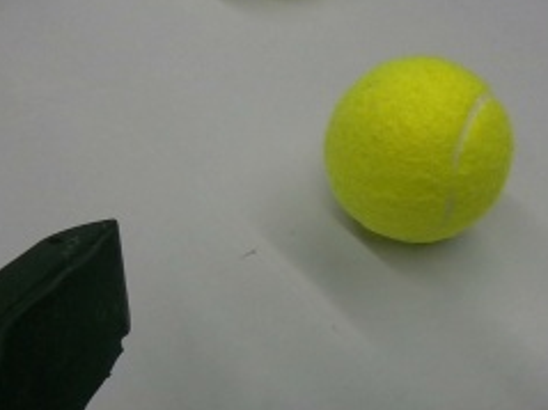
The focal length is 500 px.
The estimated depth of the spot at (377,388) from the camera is 15.4 cm.
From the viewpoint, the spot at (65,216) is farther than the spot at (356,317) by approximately 2.6 cm.
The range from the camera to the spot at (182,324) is 16.7 cm.
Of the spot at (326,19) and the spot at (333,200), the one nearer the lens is the spot at (333,200).
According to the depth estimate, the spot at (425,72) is 15.5 cm from the camera.
